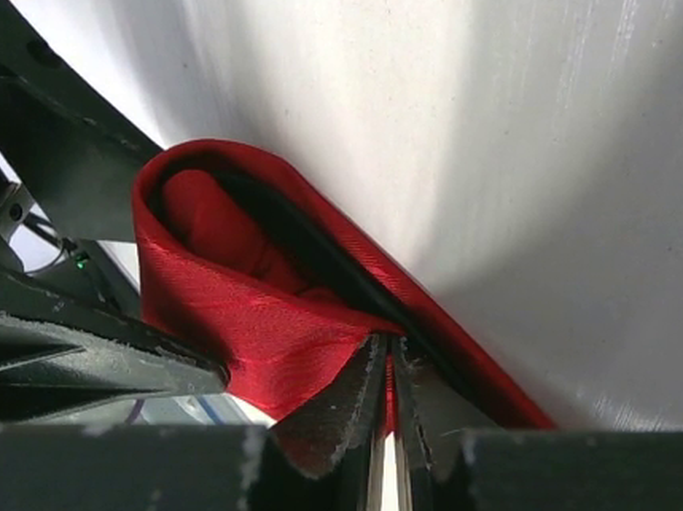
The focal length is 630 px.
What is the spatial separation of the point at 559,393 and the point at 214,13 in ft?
0.477

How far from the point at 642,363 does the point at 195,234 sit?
11.7 centimetres

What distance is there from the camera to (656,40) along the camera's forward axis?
77 mm

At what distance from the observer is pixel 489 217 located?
4.94 inches

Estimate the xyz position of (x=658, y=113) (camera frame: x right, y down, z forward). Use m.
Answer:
(0.045, -0.020, 0.082)

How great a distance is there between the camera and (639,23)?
7.8 centimetres

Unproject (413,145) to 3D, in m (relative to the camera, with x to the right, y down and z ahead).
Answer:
(0.016, -0.025, 0.135)

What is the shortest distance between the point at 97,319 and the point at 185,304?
0.074 feet

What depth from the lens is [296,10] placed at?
5.82 inches

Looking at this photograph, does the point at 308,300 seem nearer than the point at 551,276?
No

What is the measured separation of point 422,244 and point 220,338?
63mm

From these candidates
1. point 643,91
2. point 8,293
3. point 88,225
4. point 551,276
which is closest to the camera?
point 643,91

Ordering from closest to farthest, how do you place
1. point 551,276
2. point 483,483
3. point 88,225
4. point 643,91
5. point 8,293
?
point 483,483, point 643,91, point 551,276, point 8,293, point 88,225

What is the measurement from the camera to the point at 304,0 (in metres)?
0.142

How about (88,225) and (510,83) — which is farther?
(88,225)

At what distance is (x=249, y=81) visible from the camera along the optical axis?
18.8 centimetres

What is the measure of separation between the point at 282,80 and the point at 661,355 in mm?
119

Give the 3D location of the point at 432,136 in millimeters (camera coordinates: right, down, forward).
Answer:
(20, -25, 128)

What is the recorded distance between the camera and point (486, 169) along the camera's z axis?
119 millimetres

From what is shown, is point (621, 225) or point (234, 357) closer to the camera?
point (621, 225)

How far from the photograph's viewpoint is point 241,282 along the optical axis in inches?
6.25

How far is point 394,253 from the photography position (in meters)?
0.163

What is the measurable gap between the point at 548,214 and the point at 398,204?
4.8 cm
